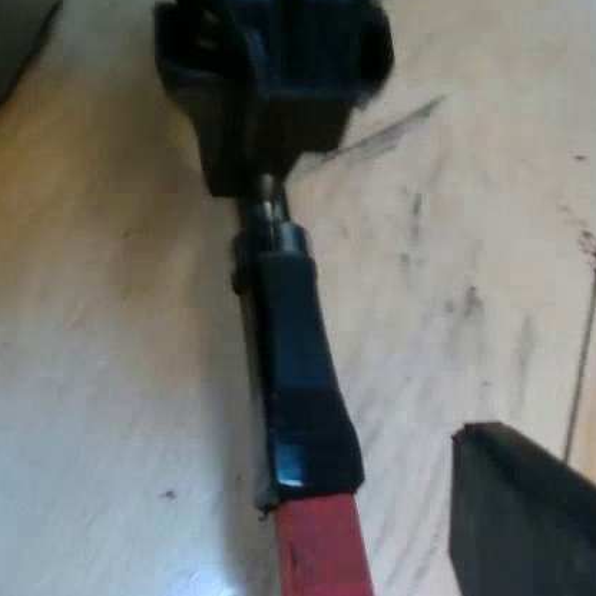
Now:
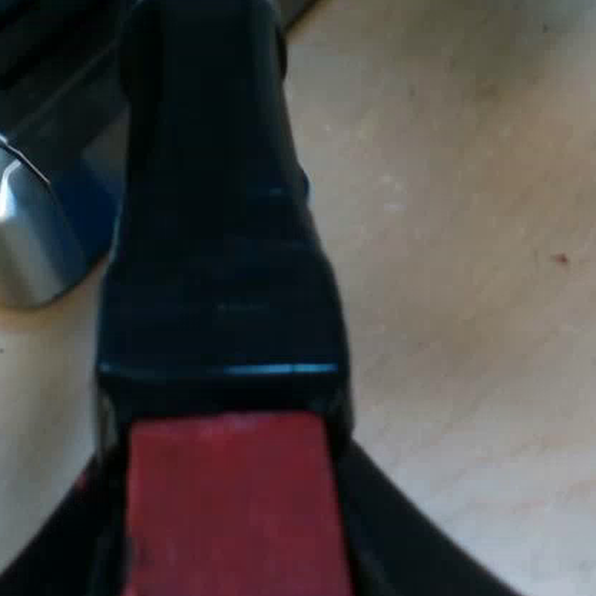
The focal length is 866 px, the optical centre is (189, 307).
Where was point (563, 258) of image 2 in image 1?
[171, 495]
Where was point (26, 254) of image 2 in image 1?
out of view
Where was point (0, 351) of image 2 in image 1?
out of view
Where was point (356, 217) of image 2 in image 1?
out of view
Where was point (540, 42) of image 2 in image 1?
[124, 253]
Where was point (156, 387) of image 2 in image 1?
moved
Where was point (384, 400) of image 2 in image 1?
out of view
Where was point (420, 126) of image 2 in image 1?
[19, 384]
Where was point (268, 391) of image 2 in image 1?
moved
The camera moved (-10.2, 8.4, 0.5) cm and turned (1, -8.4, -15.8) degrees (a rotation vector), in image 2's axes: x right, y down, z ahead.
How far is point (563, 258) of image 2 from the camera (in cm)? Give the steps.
Same point in image 1: (171, 495)
Lens distortion: small
With the camera's turn undone = (171, 495) rotated by (-1, 8.4, 15.8) degrees = (244, 517)
Shift in x = 244 - 563 = -319 px
Pixels from centre = 244 - 189 = 55 px
Depth = (focal length · move right - pixels from centre · move ahead) / shift = (866 · (-10.2) - 55 · 0.5) / (-319) = (-8833.2 - 27.5) / (-319) = -8860.7 / (-319) = 27.8 cm
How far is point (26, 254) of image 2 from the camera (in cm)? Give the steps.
Same point in image 1: out of view, so can't triangulate
Estimated depth ≈ 23.5 cm
